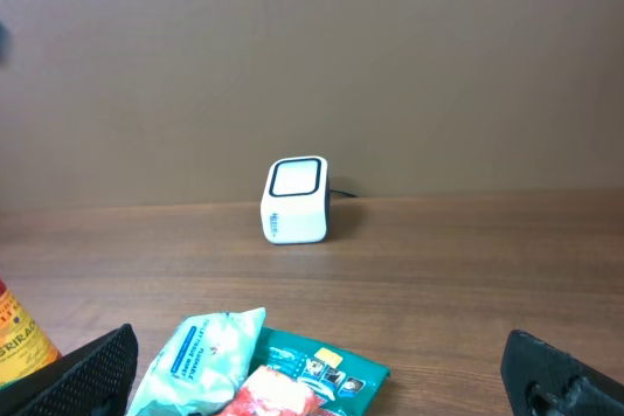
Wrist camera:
[request] Leave the rightmost of the two items and take the other. Which one gets taken, the bottle @ (2, 348) or the green pouch?
[1] the green pouch
[2] the bottle
[reply] 2
[request] If the green pouch started tipping sideways toward the bottle @ (2, 348), which side of the green pouch, left or right as the camera sees it, would need a brace?
[1] right
[2] left
[reply] 2
